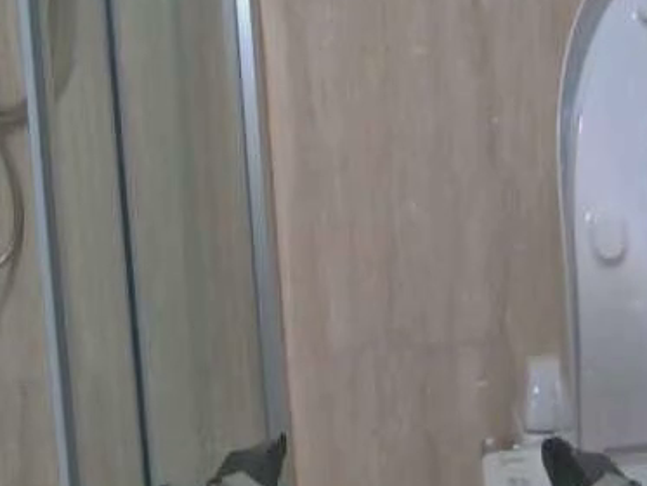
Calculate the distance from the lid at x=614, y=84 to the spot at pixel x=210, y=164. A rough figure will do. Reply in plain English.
That's roughly 52cm.
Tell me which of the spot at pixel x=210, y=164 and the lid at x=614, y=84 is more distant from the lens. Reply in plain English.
The spot at pixel x=210, y=164 is further.
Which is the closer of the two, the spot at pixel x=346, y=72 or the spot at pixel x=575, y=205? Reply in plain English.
The spot at pixel x=575, y=205 is nearer.
